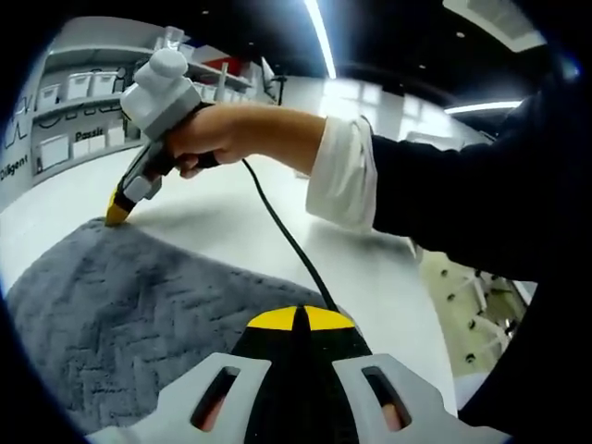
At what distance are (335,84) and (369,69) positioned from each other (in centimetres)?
123.1

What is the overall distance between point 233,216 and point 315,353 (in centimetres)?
21.7

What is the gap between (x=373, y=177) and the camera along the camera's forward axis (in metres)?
0.193

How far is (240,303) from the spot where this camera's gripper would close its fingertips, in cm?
4.1

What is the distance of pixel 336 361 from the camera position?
60mm

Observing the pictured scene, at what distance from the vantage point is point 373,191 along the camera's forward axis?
0.199 metres

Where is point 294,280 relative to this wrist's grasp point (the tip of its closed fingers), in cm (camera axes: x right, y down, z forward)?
(-0.2, 0.1, 4.0)

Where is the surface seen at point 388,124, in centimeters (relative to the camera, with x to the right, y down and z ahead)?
(254.2, -278.4, 472.4)

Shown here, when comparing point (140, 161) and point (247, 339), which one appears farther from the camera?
point (140, 161)

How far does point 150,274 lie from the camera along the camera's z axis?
5.07 inches

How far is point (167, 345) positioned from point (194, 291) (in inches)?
2.03

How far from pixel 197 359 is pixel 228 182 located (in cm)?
34.9

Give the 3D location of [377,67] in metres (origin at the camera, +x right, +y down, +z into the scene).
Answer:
(1.907, -3.752, 3.377)

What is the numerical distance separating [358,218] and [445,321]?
5.478 ft

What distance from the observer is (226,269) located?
0.516 ft

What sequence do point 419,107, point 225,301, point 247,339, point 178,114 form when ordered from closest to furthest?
point 247,339 < point 225,301 < point 178,114 < point 419,107

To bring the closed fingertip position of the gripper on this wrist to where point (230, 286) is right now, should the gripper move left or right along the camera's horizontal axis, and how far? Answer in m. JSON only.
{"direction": "left", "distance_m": 0.051}

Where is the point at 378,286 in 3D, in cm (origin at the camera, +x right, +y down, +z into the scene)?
(7.7, 6.2, 17.1)

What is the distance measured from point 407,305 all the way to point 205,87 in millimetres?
3488

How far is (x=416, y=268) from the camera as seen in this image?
20.3 centimetres

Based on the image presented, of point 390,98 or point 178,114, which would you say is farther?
point 390,98

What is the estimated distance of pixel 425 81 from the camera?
10.379 feet

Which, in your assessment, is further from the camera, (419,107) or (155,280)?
(419,107)

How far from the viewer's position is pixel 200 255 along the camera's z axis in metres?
0.167

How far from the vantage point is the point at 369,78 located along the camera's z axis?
13.611ft

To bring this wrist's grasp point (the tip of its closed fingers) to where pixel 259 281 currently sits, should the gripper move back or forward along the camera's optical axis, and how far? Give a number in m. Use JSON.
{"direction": "forward", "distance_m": 0.028}

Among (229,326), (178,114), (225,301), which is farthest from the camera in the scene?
(178,114)
